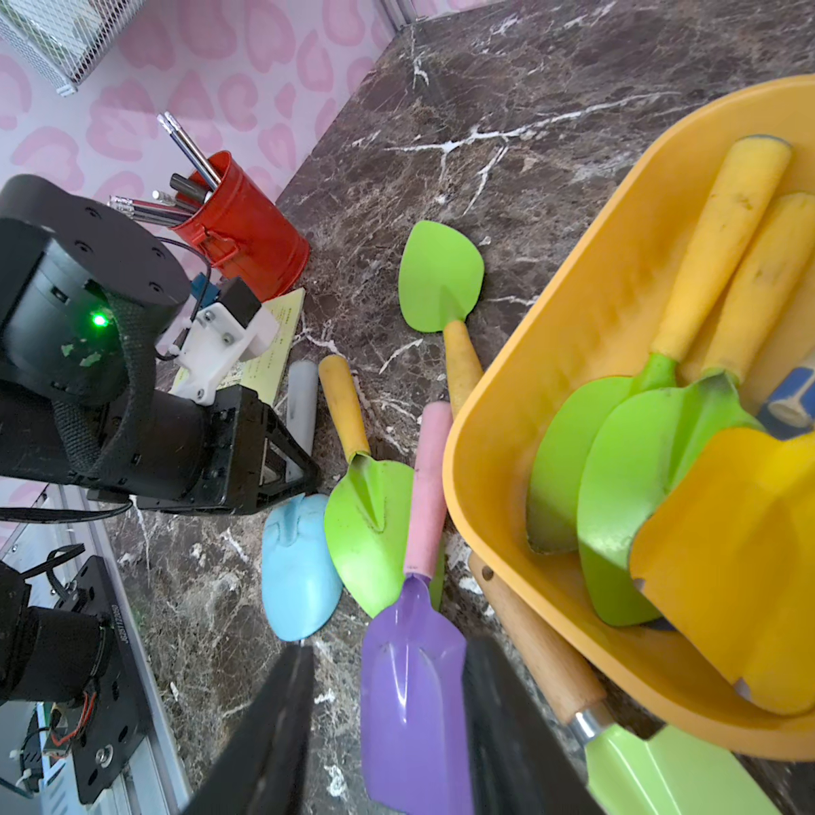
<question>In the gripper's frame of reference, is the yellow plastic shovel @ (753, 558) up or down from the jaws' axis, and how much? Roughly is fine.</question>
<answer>down 4 cm</answer>
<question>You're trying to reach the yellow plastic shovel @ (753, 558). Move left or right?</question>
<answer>right</answer>
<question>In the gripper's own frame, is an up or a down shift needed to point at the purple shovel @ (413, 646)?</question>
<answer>down</answer>
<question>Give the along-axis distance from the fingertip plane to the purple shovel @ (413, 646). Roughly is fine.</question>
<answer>about 9 cm</answer>
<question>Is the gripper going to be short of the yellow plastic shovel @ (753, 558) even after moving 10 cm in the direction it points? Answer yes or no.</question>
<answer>no</answer>
